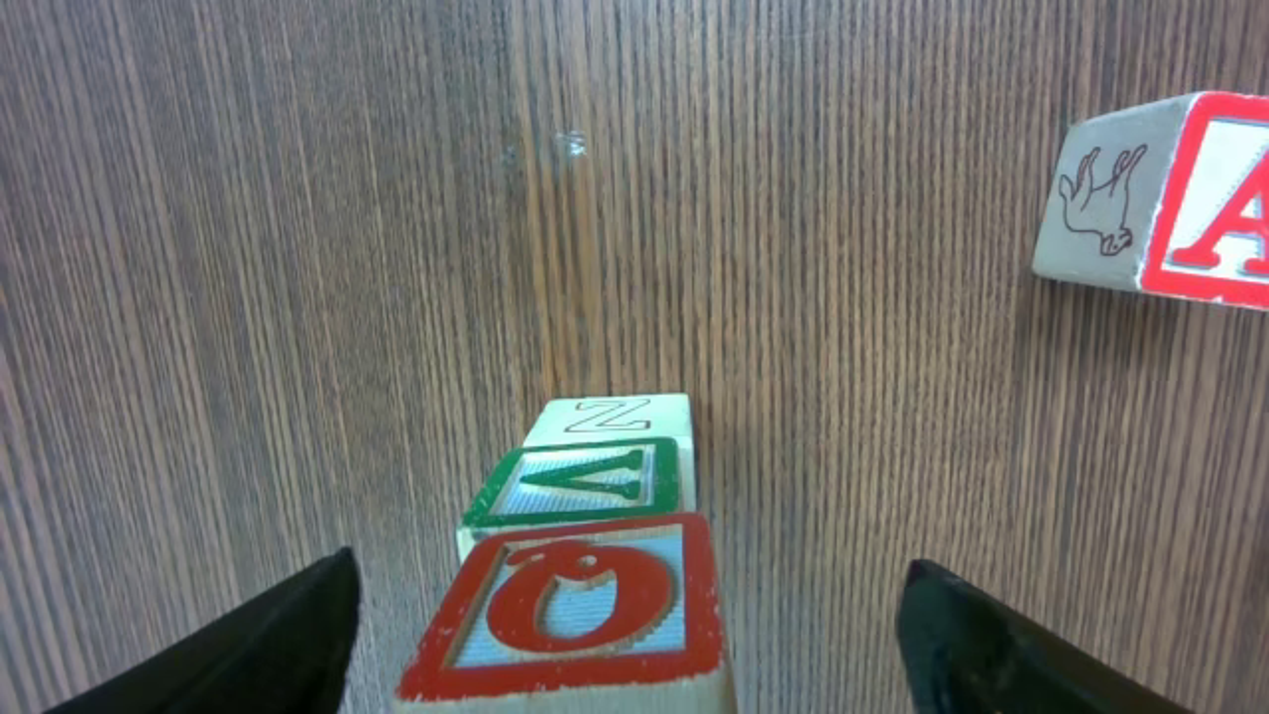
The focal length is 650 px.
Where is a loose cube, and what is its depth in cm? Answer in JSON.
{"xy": [1160, 199], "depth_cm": 9.7}
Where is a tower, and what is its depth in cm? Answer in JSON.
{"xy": [577, 486], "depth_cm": 9.4}
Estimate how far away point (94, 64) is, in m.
0.133
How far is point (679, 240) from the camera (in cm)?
13.3
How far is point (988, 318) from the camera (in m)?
0.133
